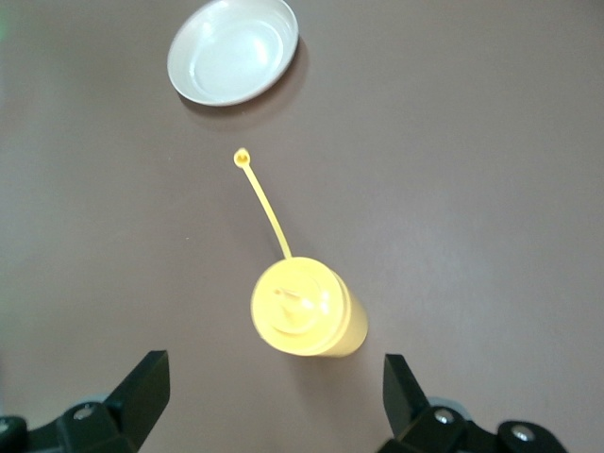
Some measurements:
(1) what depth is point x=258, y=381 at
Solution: 38.4 centimeters
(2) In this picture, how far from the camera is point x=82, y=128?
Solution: 57.4 centimeters
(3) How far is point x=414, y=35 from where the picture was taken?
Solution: 47.1 centimeters
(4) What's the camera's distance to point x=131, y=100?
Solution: 56.6 centimeters
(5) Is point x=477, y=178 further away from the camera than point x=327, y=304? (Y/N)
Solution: Y
